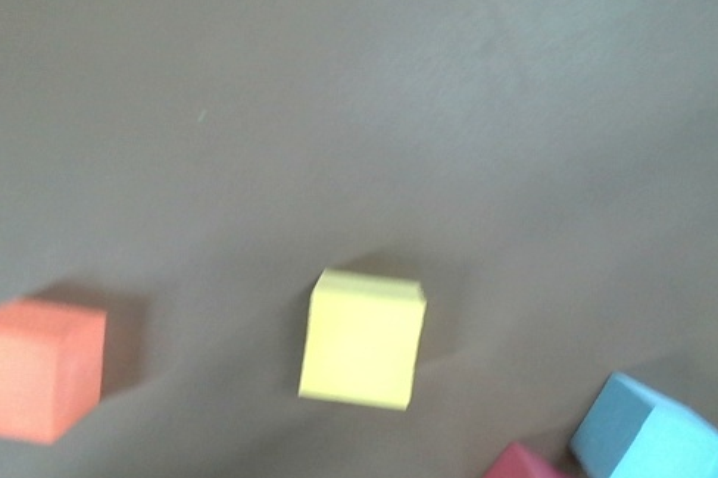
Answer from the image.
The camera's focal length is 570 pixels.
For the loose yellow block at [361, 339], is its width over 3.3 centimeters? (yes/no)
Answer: yes
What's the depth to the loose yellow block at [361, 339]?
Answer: It's about 12.4 inches away.
